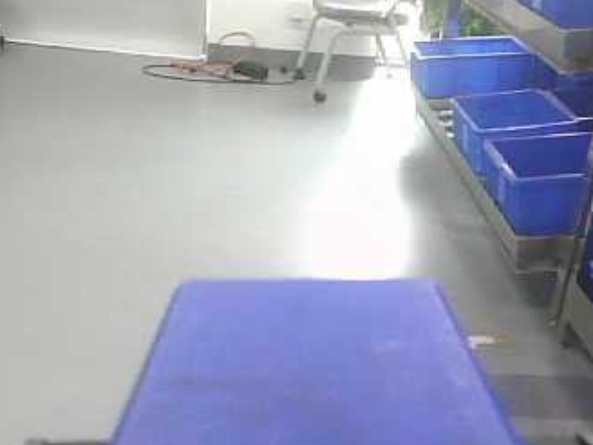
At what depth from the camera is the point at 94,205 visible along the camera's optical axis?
2831 mm

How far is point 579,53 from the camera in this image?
2155 mm

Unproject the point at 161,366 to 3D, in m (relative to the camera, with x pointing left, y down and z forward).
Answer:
(0.014, 0.015, 0.091)

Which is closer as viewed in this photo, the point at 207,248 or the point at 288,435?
the point at 288,435

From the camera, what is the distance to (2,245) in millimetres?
2492

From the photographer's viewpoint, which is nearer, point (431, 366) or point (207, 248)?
point (431, 366)

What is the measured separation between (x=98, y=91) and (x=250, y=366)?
4135 mm

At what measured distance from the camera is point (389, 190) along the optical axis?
125.59 inches

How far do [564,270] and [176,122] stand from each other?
1978 millimetres

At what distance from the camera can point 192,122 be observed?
12.348 feet

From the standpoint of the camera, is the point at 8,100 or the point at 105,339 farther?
the point at 8,100

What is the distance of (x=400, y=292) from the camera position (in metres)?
0.106

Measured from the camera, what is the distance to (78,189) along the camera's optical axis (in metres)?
2.952

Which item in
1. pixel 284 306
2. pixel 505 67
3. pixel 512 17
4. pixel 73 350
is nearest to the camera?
pixel 284 306

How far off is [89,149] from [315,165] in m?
0.840

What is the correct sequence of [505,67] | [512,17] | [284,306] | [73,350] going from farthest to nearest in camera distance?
[505,67]
[512,17]
[73,350]
[284,306]

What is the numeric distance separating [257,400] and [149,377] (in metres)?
0.012

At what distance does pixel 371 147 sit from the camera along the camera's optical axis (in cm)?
365.4

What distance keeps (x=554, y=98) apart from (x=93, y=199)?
5.048 ft

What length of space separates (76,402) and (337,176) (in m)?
1.677

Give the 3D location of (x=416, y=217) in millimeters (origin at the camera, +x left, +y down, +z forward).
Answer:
(-397, -16, 2967)

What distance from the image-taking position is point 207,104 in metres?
4.048

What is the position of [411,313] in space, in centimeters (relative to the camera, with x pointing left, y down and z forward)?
(-1.3, 1.0, 10.1)
